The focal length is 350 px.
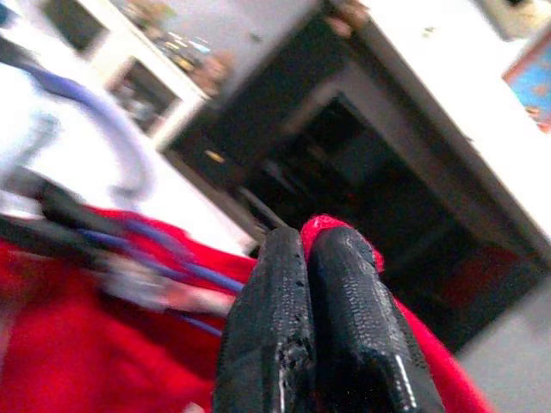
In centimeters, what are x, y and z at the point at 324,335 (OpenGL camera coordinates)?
(0.9, -2.4, -6.4)

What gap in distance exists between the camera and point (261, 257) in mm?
75

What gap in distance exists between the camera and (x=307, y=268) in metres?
0.08

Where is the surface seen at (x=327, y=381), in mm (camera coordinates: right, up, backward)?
(9, -31, -61)

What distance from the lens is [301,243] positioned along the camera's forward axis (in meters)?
0.08

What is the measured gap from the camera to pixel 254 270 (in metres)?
0.07

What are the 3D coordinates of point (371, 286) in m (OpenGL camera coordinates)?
(0.018, -0.015, -0.066)

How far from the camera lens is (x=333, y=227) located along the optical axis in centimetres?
8.7

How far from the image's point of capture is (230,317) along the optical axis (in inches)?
2.54

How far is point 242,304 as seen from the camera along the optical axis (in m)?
0.06

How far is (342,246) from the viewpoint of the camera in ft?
0.25

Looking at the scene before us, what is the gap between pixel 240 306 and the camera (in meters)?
0.06
